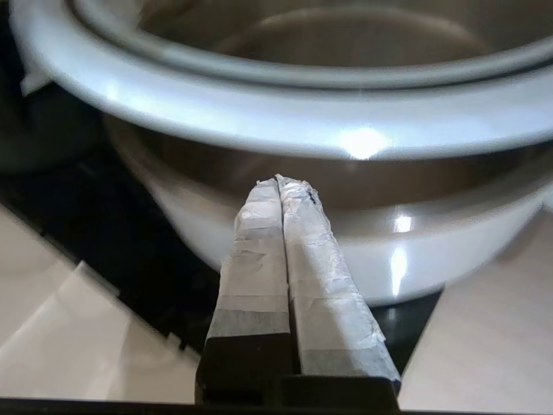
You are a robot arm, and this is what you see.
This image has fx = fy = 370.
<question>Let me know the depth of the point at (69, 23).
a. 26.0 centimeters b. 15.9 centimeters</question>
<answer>b.</answer>
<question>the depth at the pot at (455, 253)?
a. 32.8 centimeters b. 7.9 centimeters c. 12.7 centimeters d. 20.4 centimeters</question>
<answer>d.</answer>
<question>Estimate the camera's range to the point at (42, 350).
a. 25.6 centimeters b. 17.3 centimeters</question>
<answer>a.</answer>
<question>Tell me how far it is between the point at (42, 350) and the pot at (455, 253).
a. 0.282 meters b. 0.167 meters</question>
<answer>a.</answer>
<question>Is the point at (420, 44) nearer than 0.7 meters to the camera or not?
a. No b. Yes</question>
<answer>b.</answer>
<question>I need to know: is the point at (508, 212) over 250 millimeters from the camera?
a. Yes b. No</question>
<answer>b.</answer>
